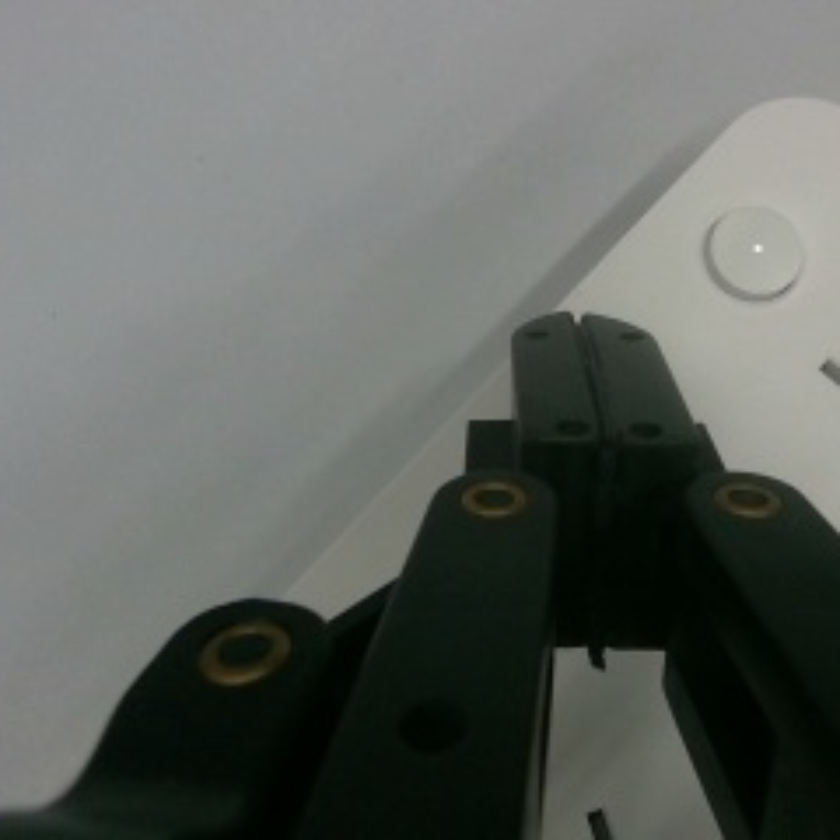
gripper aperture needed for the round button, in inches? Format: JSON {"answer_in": 0.6}
